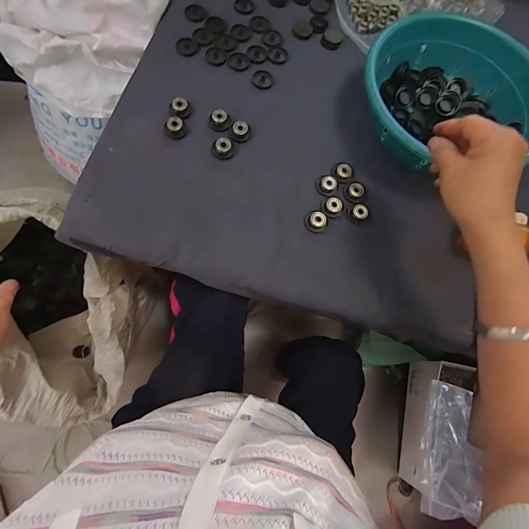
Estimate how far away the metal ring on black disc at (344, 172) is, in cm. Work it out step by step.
Edges: (332, 172), (353, 172)
Actual span ≈ 3.1 cm
Span in pixels = 353 − 332 = 21 px
Focal length ≈ 300 px
Depth = focal length × actual span / span in pixels = 300 × 3.1 / 21 = 44.3 cm
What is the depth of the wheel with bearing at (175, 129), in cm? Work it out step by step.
Edges: (175, 115), (175, 139)
Actual span ≈ 3.4 cm
Span in pixels = 139 − 115 = 24 px
Depth = focal length × actual span / span in pixels = 300 × 3.4 / 24 = 42.5 cm
